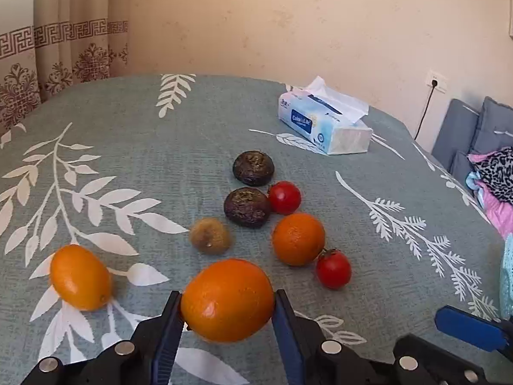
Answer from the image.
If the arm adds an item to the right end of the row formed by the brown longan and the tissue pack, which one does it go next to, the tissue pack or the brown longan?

The tissue pack.

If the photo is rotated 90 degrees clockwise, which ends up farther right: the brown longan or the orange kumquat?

The brown longan.

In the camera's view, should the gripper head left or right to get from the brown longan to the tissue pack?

Right.

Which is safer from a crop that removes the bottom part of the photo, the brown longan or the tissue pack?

The tissue pack.

